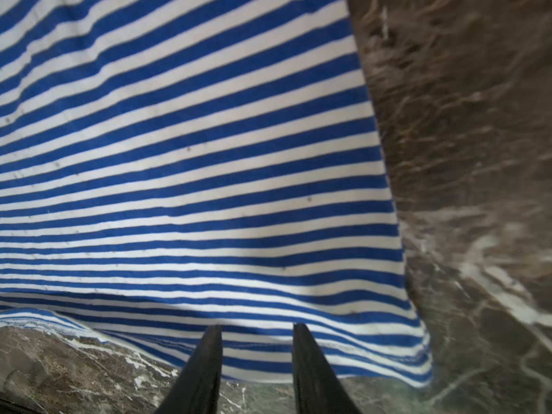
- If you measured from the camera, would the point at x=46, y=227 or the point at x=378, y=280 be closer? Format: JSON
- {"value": "point at x=378, y=280"}
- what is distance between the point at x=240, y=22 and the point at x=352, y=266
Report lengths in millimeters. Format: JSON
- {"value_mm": 97}
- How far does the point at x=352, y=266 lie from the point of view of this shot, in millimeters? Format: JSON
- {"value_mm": 102}
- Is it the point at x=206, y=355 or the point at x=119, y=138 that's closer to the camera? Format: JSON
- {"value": "point at x=206, y=355"}
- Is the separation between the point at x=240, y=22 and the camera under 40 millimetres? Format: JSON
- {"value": false}
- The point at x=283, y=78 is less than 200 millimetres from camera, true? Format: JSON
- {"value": true}
